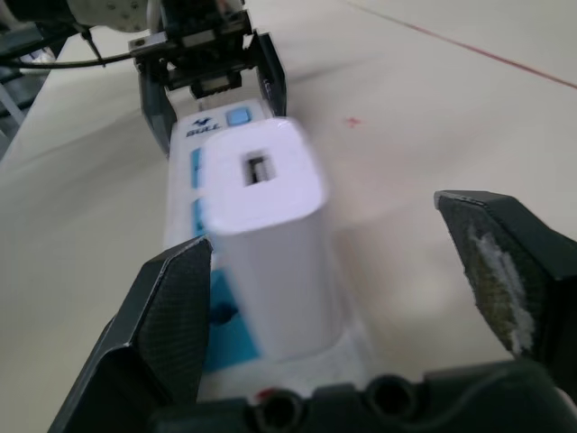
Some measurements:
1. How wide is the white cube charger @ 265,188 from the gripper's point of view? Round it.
2 centimeters
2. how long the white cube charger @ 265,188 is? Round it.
6 centimeters
